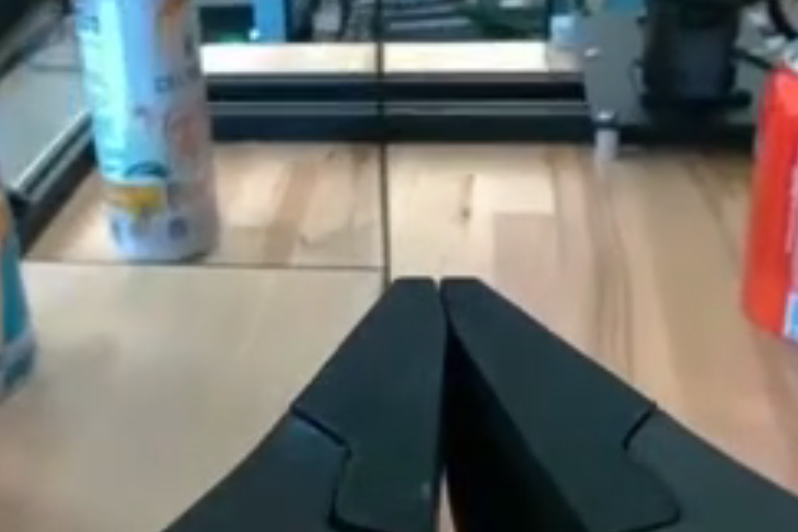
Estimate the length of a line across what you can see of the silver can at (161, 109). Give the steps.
Real size ~ 5.4 cm
Edges: (95, 119), (205, 104)
Size in the image = sqrt((205 - 95)**2 + (119 - 104)**2) = 111 px
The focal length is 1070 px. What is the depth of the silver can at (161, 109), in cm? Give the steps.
Depth = focal length * real size / size in the image = 1070 * 5.4 / 111 = 52.1 cm
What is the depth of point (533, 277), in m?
0.516
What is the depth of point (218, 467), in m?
0.339
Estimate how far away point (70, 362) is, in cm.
39.5
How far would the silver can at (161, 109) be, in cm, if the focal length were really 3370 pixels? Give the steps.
Depth = focal length * real size / size in the image = 3370 * 5.4 / 111 = 163.9 cm
